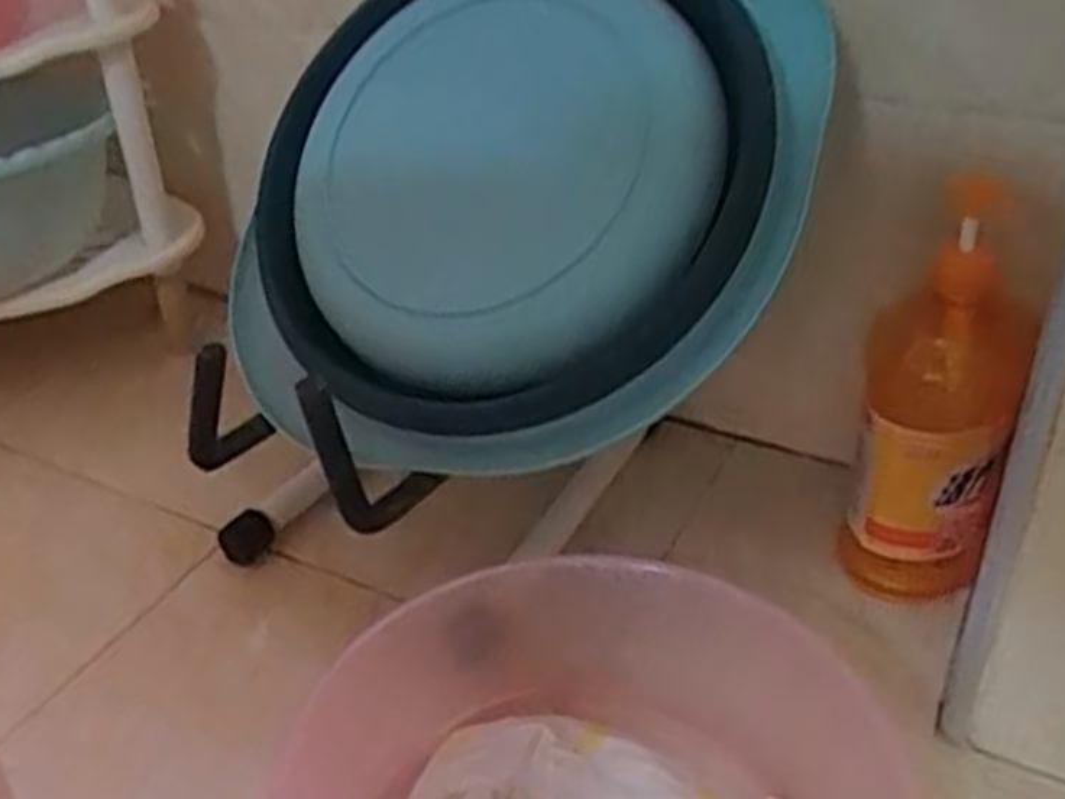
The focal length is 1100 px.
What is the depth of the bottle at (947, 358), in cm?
68.1
